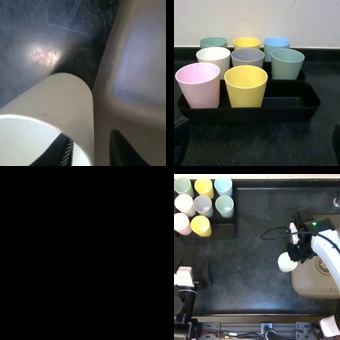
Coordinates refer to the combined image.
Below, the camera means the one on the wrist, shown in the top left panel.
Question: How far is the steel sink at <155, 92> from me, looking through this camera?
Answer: I'd say 16.3 cm.

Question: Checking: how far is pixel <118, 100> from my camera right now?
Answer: About 16.8 cm from the camera.

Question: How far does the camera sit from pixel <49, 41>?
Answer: 13.8 cm.

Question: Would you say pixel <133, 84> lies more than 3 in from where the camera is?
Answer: Yes.

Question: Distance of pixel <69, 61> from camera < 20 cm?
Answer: Yes.

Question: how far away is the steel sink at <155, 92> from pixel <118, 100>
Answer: Somewhere around 4.2 cm.

